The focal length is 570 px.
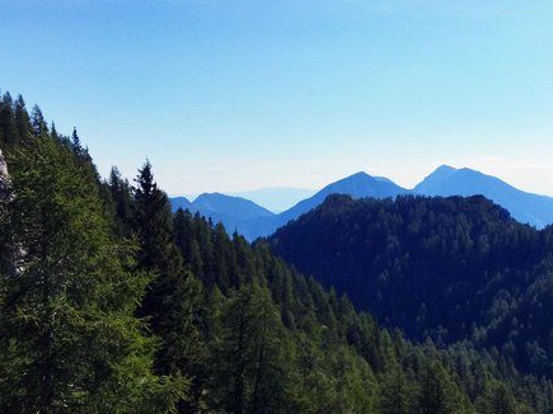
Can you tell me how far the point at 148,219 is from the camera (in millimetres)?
30733

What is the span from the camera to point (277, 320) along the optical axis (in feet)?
95.4

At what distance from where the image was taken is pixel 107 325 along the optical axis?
13.4 meters

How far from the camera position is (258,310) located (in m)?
28.7

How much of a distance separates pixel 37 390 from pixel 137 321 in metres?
2.55

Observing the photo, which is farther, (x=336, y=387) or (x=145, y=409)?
(x=336, y=387)

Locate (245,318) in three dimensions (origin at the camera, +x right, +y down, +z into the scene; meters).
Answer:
(-1.44, 5.58, 28.83)

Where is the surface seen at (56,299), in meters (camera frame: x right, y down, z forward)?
(-4.89, 2.09, 13.41)

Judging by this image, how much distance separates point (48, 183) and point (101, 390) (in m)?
4.96

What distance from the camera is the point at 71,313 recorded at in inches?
524

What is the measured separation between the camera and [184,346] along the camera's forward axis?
29.6m

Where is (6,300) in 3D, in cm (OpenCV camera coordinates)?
(-614, 216, 1383)

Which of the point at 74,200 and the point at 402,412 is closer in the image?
the point at 74,200

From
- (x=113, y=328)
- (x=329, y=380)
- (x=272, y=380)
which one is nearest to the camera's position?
(x=113, y=328)

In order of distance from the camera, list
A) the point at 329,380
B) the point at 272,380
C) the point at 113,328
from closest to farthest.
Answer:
the point at 113,328 < the point at 272,380 < the point at 329,380

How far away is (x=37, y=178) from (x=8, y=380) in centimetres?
459

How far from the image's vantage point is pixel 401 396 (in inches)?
1434

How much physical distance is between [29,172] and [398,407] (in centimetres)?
3019

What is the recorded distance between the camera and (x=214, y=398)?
29.5 meters

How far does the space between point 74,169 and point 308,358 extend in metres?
33.3

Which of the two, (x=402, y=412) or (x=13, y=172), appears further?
(x=402, y=412)

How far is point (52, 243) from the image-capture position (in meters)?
13.8

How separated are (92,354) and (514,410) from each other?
4234 cm
